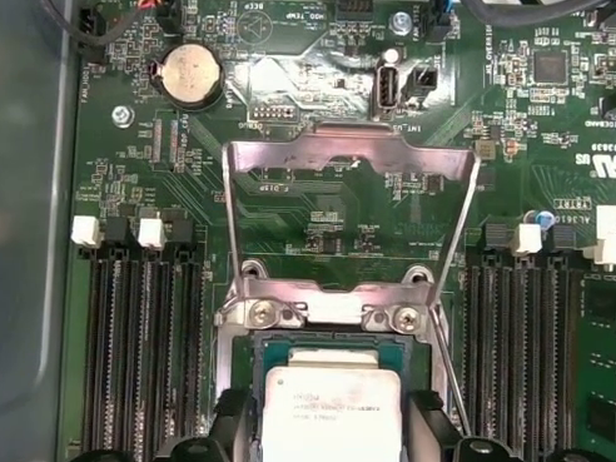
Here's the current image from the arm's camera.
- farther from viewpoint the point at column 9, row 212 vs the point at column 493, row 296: point at column 493, row 296
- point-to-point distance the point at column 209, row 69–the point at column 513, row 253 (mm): 114
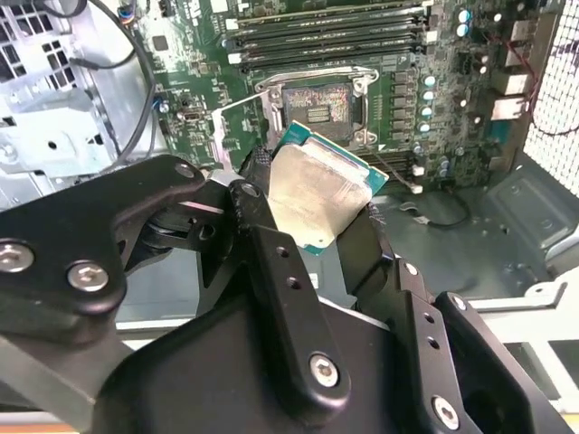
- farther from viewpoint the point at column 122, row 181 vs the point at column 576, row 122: point at column 576, row 122
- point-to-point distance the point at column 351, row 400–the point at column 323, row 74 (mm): 269
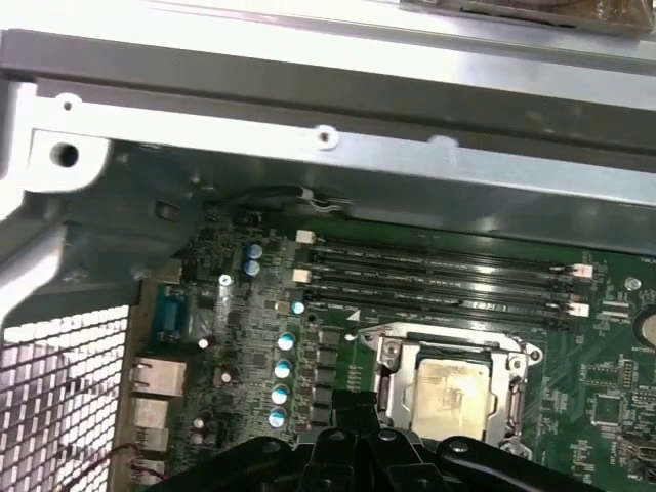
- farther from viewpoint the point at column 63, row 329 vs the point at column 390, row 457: point at column 63, row 329
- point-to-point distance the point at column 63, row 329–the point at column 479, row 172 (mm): 142
